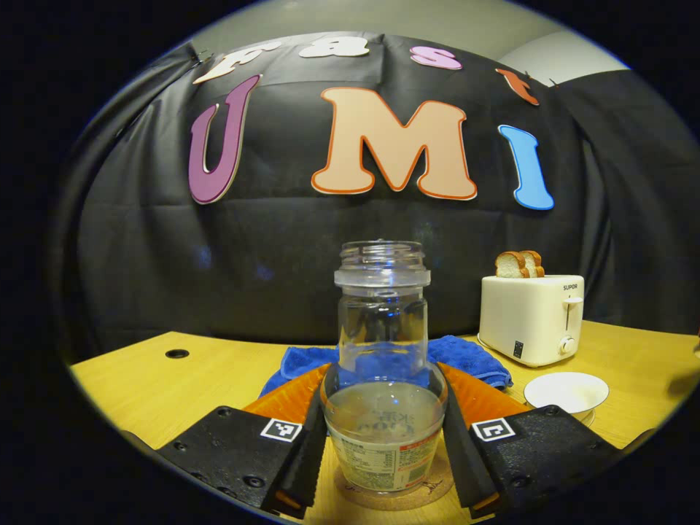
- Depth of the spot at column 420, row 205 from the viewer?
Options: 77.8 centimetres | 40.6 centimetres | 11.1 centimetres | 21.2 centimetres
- 40.6 centimetres
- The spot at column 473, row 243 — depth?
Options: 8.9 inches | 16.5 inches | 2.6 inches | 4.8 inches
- 16.5 inches
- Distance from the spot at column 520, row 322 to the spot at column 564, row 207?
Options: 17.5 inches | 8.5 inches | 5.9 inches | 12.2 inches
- 17.5 inches
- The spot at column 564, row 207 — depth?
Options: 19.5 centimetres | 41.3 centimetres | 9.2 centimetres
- 41.3 centimetres
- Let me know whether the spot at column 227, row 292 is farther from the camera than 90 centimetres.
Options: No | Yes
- No
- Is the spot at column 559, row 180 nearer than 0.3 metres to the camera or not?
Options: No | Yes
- No
